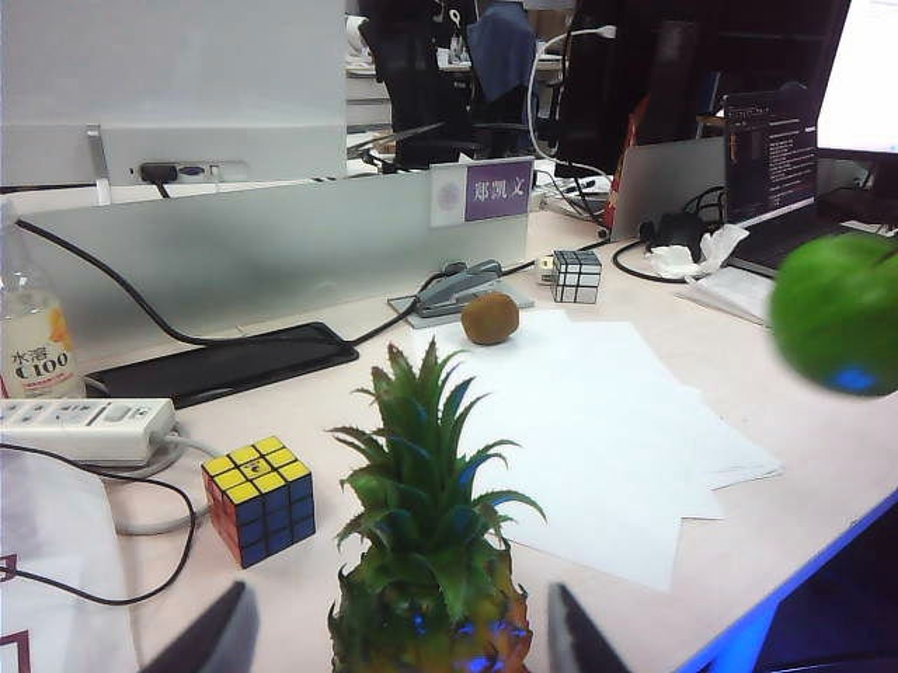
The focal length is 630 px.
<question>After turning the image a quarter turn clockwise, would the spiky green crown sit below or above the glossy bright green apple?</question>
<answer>Above.</answer>
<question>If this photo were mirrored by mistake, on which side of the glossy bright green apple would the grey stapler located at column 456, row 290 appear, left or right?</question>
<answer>Right.</answer>
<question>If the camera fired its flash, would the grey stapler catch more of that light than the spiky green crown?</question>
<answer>No.</answer>
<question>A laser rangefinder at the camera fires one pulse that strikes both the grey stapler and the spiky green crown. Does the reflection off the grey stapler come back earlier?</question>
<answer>No.</answer>
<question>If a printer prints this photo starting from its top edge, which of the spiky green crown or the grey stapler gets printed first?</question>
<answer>The grey stapler.</answer>
